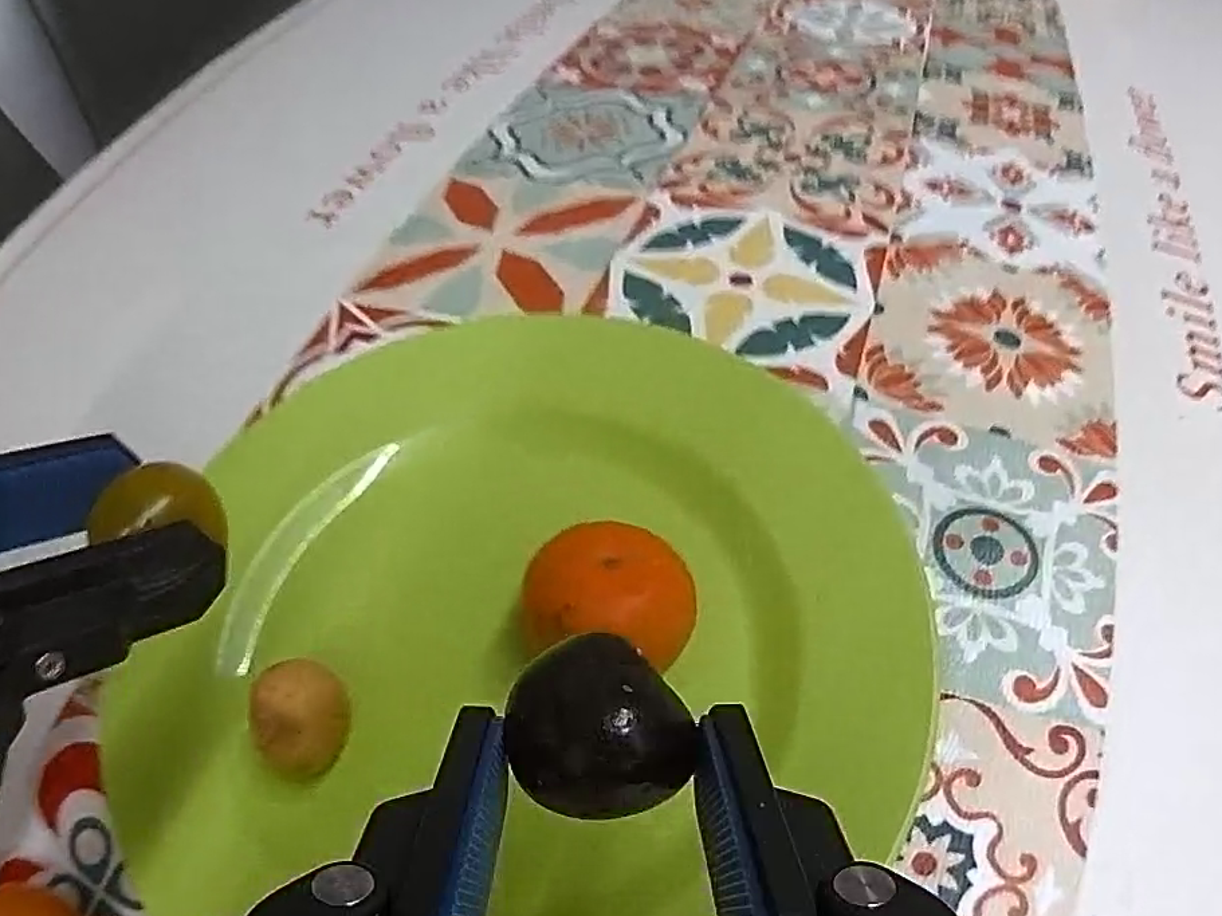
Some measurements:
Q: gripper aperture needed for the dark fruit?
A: roughly 1.0 inches
